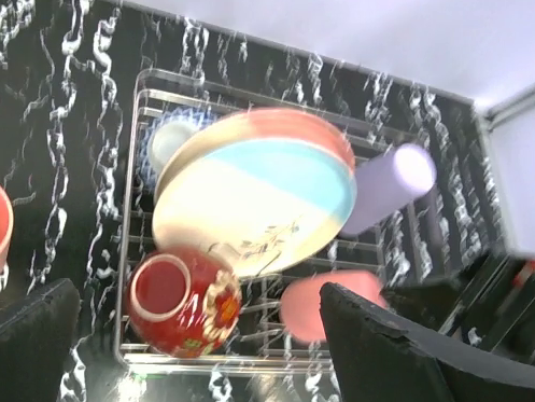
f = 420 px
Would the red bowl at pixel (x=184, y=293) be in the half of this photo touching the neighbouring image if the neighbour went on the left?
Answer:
yes
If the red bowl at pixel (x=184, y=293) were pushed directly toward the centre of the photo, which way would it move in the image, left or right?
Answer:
right
